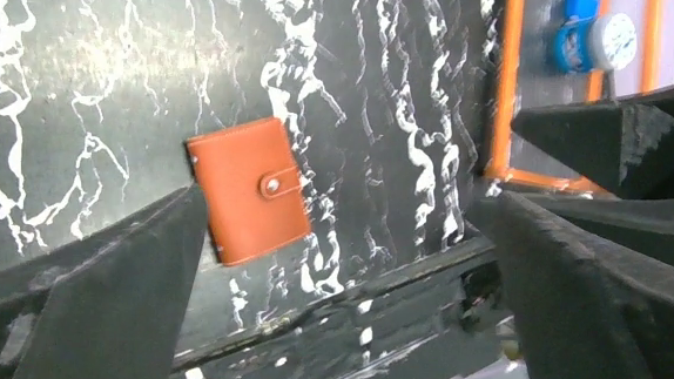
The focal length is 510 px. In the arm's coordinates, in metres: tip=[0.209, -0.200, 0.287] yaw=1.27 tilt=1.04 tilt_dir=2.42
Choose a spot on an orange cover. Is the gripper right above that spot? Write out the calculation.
Orange cover: pixel (247, 171)
Going straight down, the gripper lands at: (139, 171)
Gap right in the image ~ 0.077 m
Gap up in the image ~ -0.002 m
Image right, in the arm's axes = (cos(yaw), sin(yaw)) = (cos(1.27), sin(1.27)) = (0.296, 0.955)
Image up, in the arm's axes = (-sin(yaw), cos(yaw)) = (-0.955, 0.296)
Move = gap right * image right + gap up * image up = 0.077 * (0.296, 0.955) + (-0.002) * (-0.955, 0.296) = (0.025, 0.073) m
New position = tip + move = (0.209, -0.200) + (0.025, 0.073) = (0.234, -0.127) m
Distance to move = sqrt(0.025**2 + 0.073**2) = 0.077 m
Lined up (within 0.02 m)? 0.077 >= 0.02, so no
